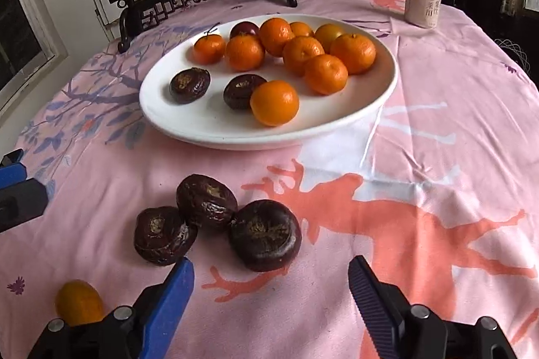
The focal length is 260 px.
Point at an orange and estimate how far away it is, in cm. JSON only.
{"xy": [275, 101], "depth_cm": 18.1}
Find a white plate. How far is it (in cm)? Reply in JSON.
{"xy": [207, 122], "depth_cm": 21.8}
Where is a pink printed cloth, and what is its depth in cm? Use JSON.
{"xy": [458, 190], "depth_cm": 15.1}
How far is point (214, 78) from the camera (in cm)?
26.1
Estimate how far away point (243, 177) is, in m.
0.187
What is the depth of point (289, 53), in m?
0.222
